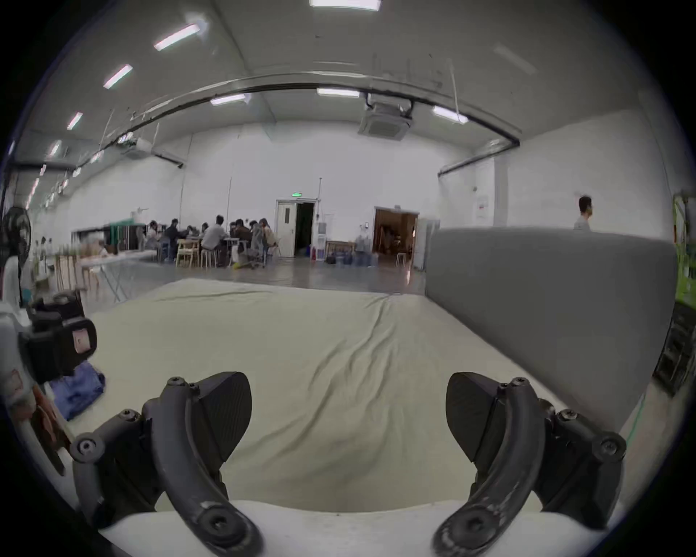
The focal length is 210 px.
Please identify which of the point at (467,207) and the point at (240,115) is nearest the camera.
Options: the point at (467,207) | the point at (240,115)
the point at (240,115)
450 cm: is the point at (237,170) farther than that from the camera?
Options: No | Yes
Yes
What's the distance between the point at (478,121) and the point at (395,204)?
Options: 705 cm | 272 cm | 438 cm | 1133 cm
438 cm
Checking: how far is the point at (467,207) from the point at (240,115)?
Options: 1720 cm | 960 cm
960 cm
